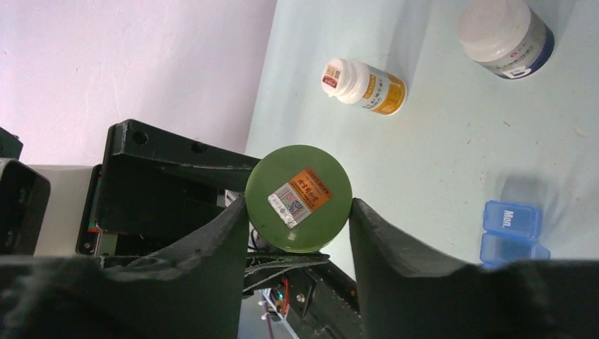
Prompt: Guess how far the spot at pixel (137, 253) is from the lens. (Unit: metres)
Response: Approx. 0.171 m.

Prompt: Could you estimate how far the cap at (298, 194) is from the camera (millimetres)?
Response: Approx. 127 mm.

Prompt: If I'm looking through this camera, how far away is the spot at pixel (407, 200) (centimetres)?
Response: Approx. 36.6 cm.

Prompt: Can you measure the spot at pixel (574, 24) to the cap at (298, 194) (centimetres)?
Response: Approx. 29.2 cm.

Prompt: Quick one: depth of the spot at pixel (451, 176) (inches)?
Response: Approx. 12.8 in.

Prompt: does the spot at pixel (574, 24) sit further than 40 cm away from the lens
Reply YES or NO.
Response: NO.

